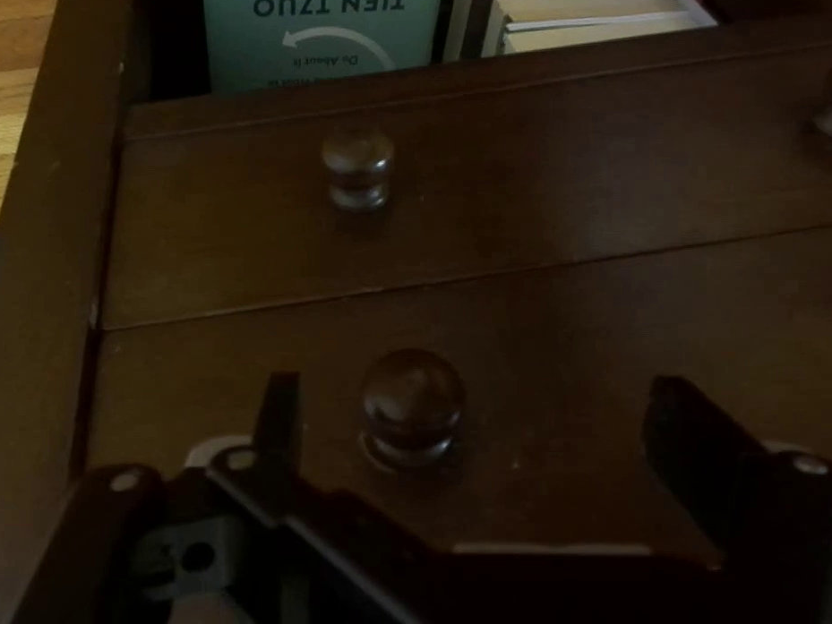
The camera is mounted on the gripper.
How wide does the hand have to open to take the round wooden knob at (411, 385) in m? 0.025 meters.
How distant is the teal book at (300, 31) from the top drawer at (606, 166) in m? 0.277 meters.
The teal book — depth in m? 0.454 meters.
Who is nearer to the camera, the top drawer or the round wooden knob at (411, 385)? The round wooden knob.
